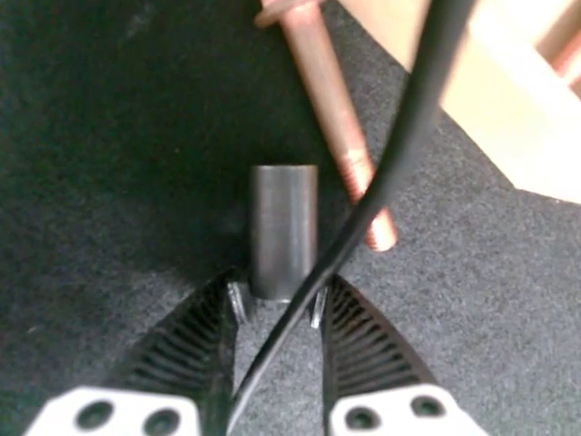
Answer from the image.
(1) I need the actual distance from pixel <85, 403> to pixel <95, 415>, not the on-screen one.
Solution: 3 mm
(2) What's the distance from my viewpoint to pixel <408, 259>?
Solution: 154 mm
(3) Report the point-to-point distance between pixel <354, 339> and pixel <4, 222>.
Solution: 119 mm
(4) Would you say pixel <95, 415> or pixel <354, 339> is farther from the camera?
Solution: Pixel <354, 339>
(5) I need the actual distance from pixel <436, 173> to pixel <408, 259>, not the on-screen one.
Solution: 33 mm
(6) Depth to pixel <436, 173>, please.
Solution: 146 mm
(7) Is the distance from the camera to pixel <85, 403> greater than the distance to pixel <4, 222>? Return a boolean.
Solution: False
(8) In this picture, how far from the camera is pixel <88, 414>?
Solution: 73 mm
